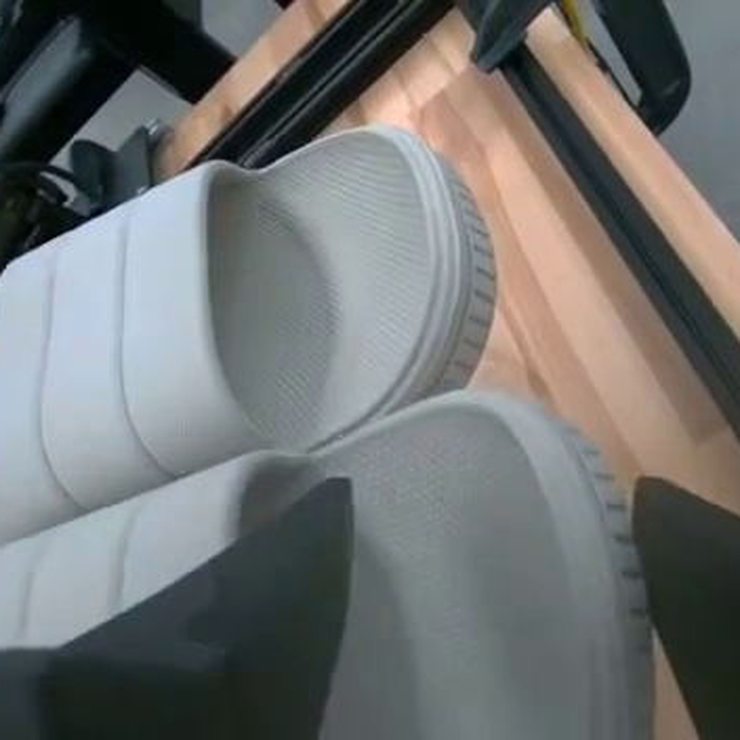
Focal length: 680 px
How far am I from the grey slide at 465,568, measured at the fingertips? It's 0.5 in.
